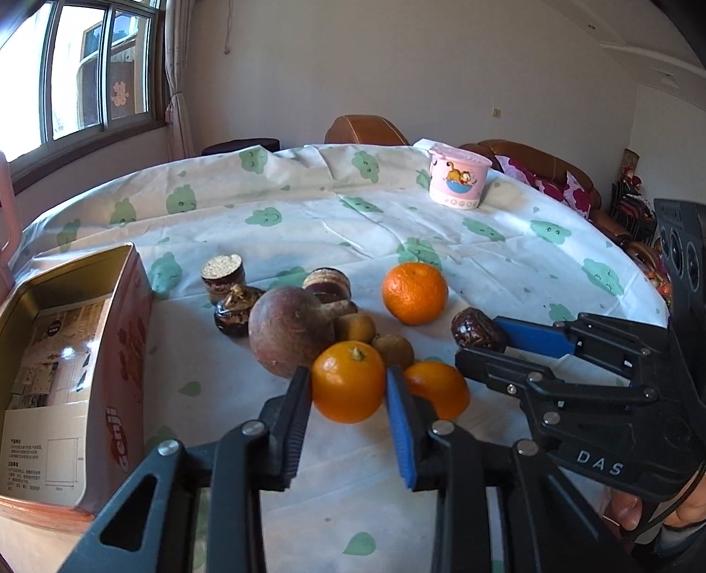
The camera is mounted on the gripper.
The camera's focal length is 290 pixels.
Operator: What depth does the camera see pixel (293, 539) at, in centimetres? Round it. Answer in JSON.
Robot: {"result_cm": 8}
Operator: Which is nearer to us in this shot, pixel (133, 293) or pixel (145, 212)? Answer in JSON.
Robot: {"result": "pixel (133, 293)"}
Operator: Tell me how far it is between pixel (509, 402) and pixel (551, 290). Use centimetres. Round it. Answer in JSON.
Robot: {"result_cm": 17}
